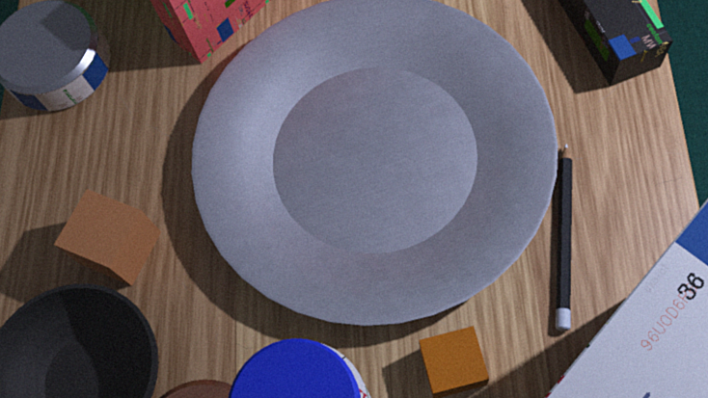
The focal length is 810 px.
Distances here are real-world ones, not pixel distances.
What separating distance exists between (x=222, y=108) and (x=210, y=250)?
4.20 inches

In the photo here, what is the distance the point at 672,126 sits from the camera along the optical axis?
58.9 centimetres

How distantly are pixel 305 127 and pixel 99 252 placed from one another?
0.17 meters

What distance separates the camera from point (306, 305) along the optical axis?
54.3cm

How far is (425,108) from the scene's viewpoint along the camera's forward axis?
609 mm

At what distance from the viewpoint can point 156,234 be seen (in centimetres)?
59.0

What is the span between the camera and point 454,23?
0.62 meters

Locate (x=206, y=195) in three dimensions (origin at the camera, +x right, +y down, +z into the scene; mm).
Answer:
(-105, -3, 581)

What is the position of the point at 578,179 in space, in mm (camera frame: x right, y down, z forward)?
(162, -14, 581)

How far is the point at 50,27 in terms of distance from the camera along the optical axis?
24.86 inches

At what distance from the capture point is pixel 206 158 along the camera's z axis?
59.3cm

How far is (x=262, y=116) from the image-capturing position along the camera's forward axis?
0.61 meters

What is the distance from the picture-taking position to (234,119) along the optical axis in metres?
0.61

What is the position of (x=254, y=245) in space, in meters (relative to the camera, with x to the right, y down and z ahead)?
(-0.070, 0.032, 0.568)
